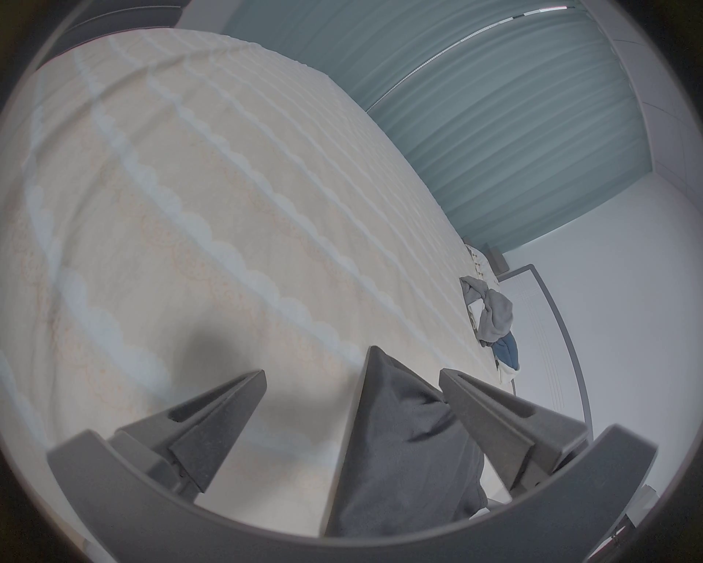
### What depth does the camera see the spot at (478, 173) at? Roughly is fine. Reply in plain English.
Estimated at 115 centimeters.

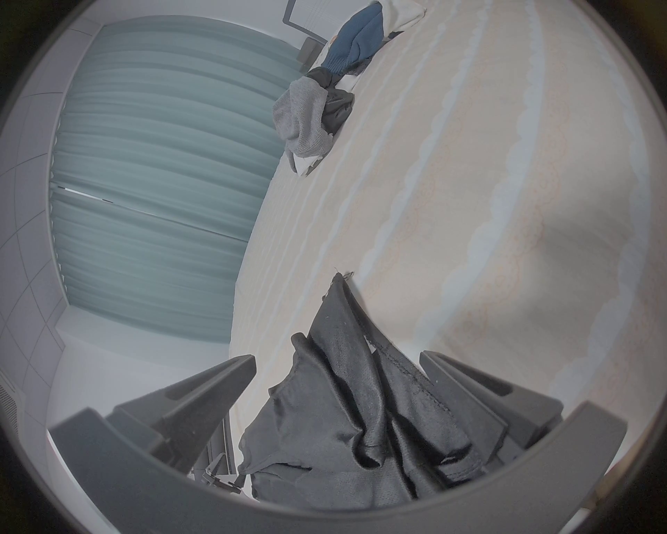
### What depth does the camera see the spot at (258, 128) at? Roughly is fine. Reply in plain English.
Estimated at 111 centimeters.

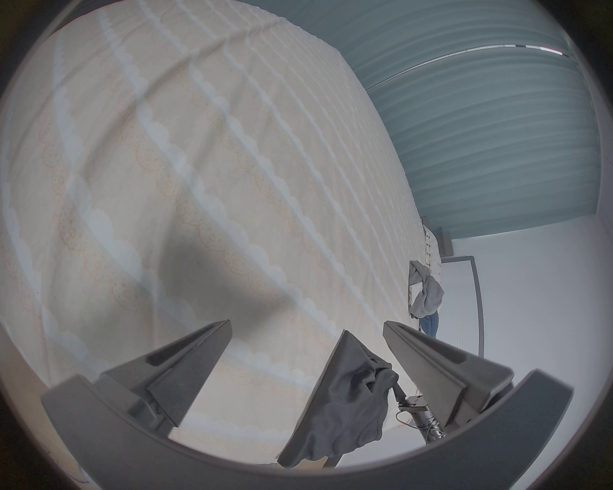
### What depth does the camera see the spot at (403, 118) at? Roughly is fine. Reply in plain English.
Estimated at 97 centimeters.

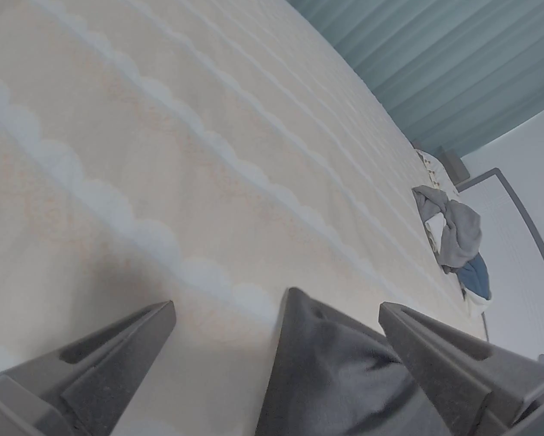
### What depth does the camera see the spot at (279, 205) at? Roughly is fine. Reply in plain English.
Estimated at 16 centimeters.

